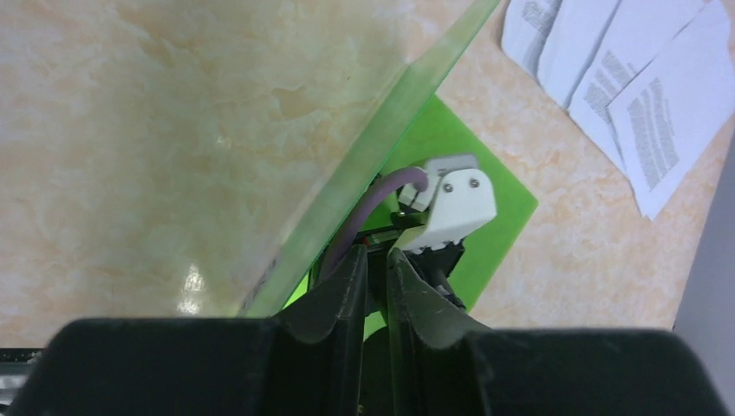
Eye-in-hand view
What's the 3D distance pixel [188, 173] to pixel [114, 133]?
Options: 2.4 inches | 8.4 inches | 4.5 inches
2.4 inches
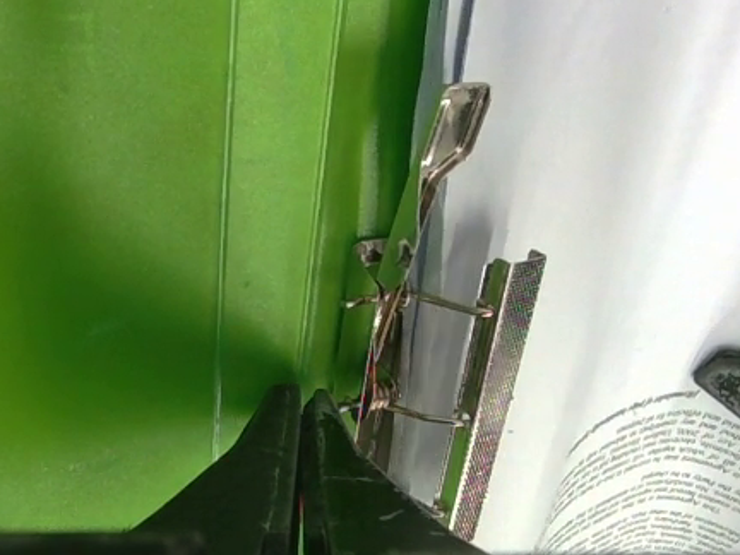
What's the 3D distance pixel [722, 156] to pixel [497, 189]?
Options: 13.4 inches | 6.2 inches | 2.9 inches
2.9 inches
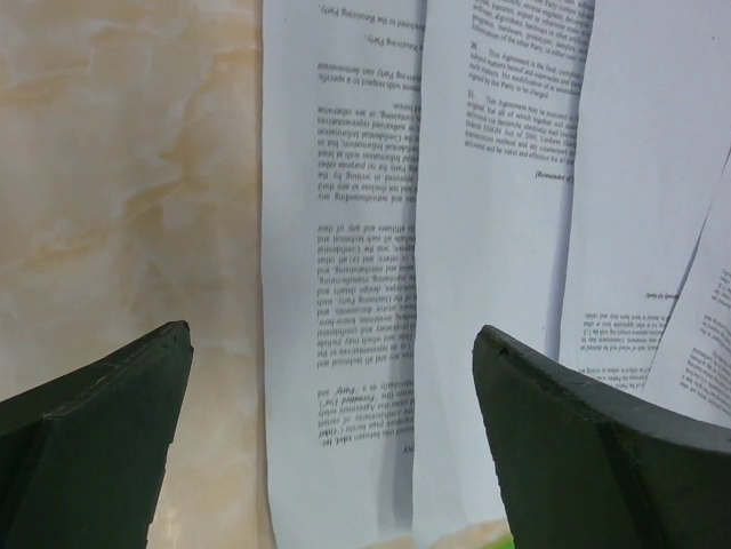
What's the 3D distance pixel [486, 175] to pixel [200, 110]?
Options: 5.1 inches | 2.8 inches | 1.5 inches | 9.3 inches
5.1 inches
